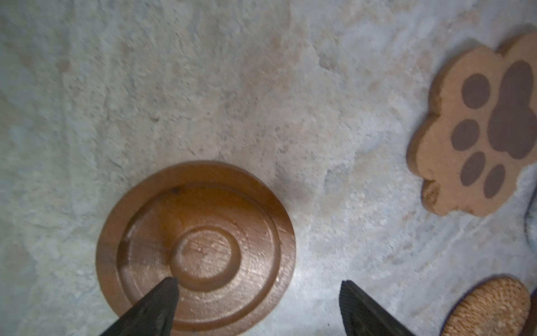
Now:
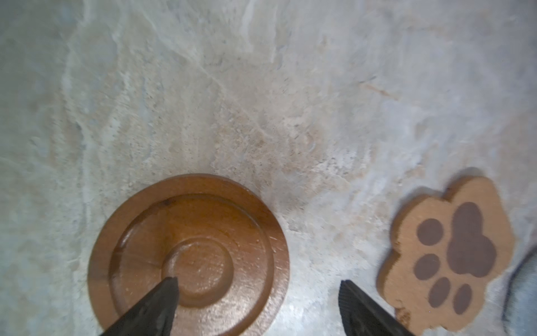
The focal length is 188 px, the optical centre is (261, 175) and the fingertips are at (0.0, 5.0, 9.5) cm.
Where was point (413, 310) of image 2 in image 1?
[443, 185]
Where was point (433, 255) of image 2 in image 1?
[474, 122]
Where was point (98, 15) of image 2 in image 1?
out of view
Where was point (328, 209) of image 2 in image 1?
[366, 47]
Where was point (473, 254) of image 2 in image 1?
[515, 130]
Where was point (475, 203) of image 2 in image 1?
[529, 64]
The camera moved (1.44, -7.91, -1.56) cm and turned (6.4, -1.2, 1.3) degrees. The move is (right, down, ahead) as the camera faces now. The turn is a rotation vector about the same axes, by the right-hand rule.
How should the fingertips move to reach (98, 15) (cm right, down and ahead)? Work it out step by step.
Match in image 1: out of view, so can't triangulate
Depth: about 9.2 cm
Right of the camera: about -8.0 cm
Down from the camera: about -7.4 cm
From the fingertips = (right, down, depth) - fingertips = (-8.0, -7.4, 9.2) - (0.0, 5.0, 9.5) = (-8.0, -12.4, -0.3) cm
Would closing now pinch that exact spot? no
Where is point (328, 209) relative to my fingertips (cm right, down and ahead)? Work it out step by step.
Match in image 1: (366, 47)
Lens distortion: small
With the camera's turn undone = (366, 47) rotated by (-6.4, 1.2, -1.3) degrees = (361, 72)
Shift in y = 72 - 209 = -137 px
Pixels from centre = 72 - 175 = -103 px
Depth = (focal length * move down - pixels from centre * move ahead) / shift = (188 * (-7.91) - (-103) * (-1.56)) / (-137) = (-1487.08 - 160.68) / (-137) = -1647.76 / (-137) = 12.0 cm
Right of the camera: about 4.3 cm
Down from the camera: about 2.0 cm
From the fingertips = (right, down, depth) - fingertips = (4.3, 2.0, 12.0) - (0.0, 5.0, 9.5) = (4.3, -3.0, 2.5) cm
Would closing now pinch that exact spot? no
